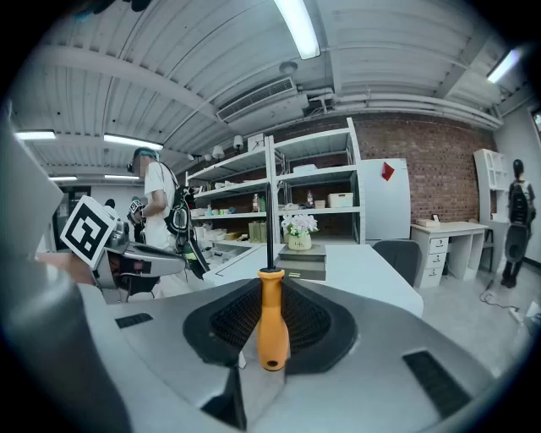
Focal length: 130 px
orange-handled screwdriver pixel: column 272, row 325
